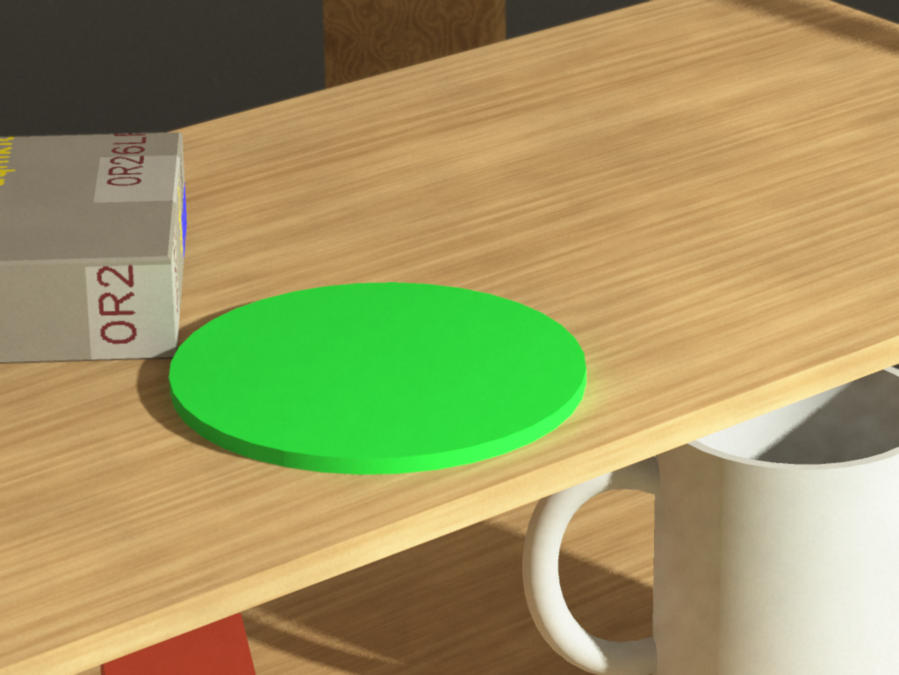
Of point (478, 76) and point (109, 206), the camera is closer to point (109, 206).
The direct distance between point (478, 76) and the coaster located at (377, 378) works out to 21.6 centimetres.
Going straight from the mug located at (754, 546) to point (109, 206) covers 19.6 centimetres.
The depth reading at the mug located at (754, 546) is 83.7 centimetres.
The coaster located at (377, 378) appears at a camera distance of 73.1 centimetres.
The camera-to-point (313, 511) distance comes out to 68.0 centimetres.
